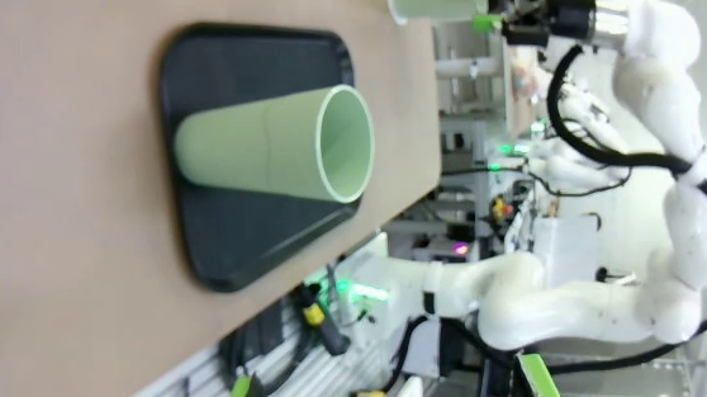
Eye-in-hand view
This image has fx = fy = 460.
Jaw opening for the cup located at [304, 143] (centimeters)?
7.2 cm
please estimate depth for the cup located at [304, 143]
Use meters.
0.306 m
